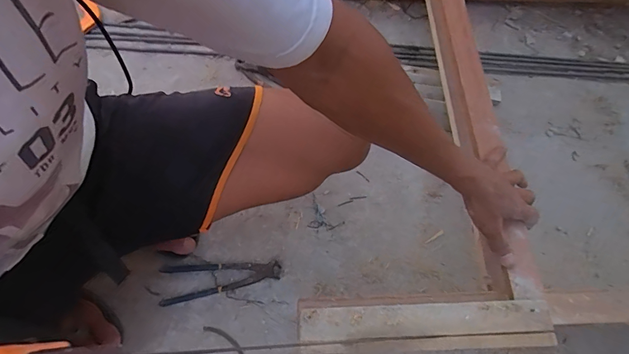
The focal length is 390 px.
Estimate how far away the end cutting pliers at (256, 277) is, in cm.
72.1
